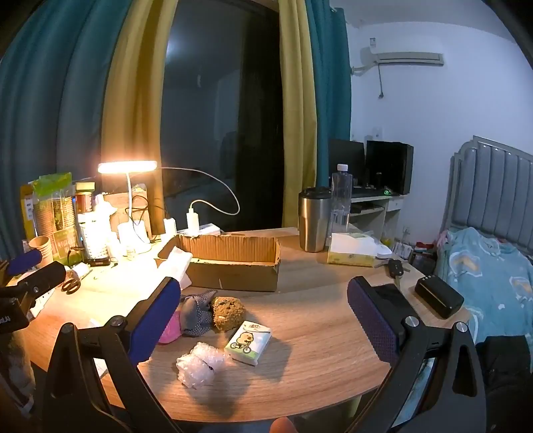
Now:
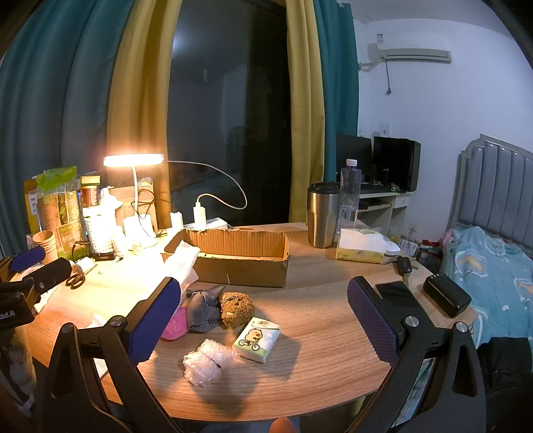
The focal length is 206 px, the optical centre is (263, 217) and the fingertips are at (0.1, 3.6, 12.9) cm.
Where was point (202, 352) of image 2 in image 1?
[194, 355]
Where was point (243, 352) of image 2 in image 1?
[235, 355]
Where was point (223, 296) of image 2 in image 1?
[215, 301]
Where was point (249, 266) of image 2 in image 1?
[240, 271]
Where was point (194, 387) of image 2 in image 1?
[187, 389]
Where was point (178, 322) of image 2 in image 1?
[171, 326]
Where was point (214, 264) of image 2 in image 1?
[206, 269]
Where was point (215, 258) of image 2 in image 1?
[207, 263]
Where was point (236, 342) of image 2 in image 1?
[228, 345]
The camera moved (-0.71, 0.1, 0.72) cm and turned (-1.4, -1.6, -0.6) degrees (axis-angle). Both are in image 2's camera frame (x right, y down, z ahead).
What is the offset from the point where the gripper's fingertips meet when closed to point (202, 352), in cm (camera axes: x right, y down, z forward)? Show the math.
In image 1: (194, 355)
Lens distortion: too large to triangulate
Estimated depth ≈ 20.7 cm
Right of the camera ≈ -7.6 cm
Down from the camera ≈ 16.7 cm
From the fingertips = (right, down, depth) − fingertips = (-7.6, 16.7, 20.7) − (0.1, 3.6, 12.9) = (-7.7, 13.1, 7.8) cm
Between the fingers? no
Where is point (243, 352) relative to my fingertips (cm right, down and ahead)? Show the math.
In image 1: (235, 355)
Lens distortion: too large to triangulate
Estimated depth ≈ 22.5 cm
Right of the camera ≈ -2.6 cm
Down from the camera ≈ 17.6 cm
From the fingertips = (right, down, depth) − fingertips = (-2.6, 17.6, 22.5) − (0.1, 3.6, 12.9) = (-2.7, 14.0, 9.6) cm
Between the fingers? no
